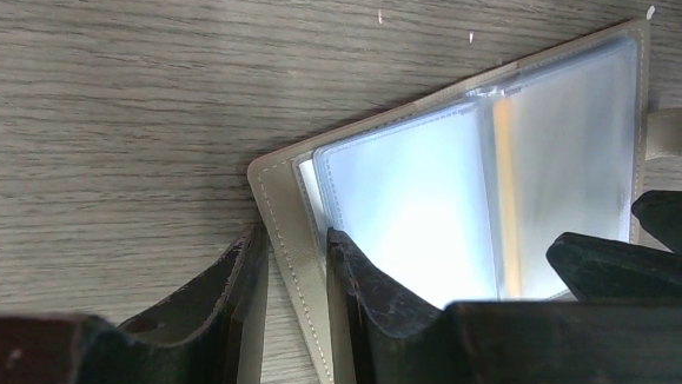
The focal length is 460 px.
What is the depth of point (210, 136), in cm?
13.7
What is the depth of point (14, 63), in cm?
11.5
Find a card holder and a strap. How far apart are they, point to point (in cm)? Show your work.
Card holder: pixel (296, 200), depth ≈ 15.0 cm
Strap: pixel (664, 123), depth ≈ 18.7 cm
Gap in the image plane ≈ 15.3 cm
Depth gap = 18.7 - 15.0 = 3.7 cm
Total distance = sqrt(gap in the image plane^2 + depth gap^2) = sqrt(15.3^2 + 3.7^2) = 15.7 cm
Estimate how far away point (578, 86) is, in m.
0.17
